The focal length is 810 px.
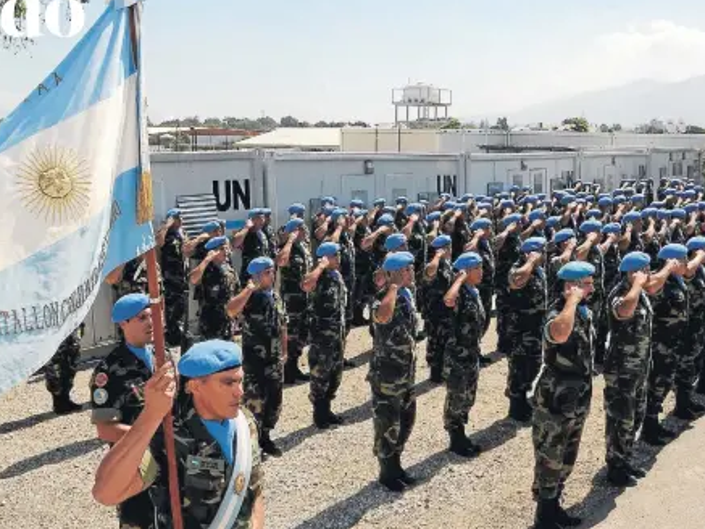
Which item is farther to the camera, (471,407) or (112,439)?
(471,407)

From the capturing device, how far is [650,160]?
95.1 feet

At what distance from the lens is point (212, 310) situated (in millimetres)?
9772

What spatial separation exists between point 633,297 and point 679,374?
2364 millimetres

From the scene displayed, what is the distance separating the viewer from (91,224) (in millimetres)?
2882

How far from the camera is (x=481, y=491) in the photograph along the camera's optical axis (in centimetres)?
670

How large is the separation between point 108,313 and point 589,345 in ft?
24.1

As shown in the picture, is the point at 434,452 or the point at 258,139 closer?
the point at 434,452

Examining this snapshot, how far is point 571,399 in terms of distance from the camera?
573 cm

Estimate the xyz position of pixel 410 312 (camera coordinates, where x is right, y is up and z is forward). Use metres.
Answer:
(0.49, -0.40, 6.74)

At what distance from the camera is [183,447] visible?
10.7 feet

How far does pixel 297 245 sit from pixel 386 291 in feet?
12.5

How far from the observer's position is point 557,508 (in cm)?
590

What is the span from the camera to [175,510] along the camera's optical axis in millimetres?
3174

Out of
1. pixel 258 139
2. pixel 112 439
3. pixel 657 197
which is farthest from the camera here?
pixel 258 139

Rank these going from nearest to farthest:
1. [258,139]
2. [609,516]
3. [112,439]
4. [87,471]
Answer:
[112,439] → [609,516] → [87,471] → [258,139]

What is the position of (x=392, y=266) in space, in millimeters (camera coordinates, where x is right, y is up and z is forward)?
(336, -21, 6691)

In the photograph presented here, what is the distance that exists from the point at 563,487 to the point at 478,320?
170 centimetres

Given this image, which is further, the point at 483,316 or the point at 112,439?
the point at 483,316

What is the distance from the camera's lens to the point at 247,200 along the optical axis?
521 inches

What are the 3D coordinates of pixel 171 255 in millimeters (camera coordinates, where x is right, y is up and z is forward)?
(-2455, 119, 11182)

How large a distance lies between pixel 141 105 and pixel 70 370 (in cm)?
644

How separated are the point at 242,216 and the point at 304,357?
2862mm
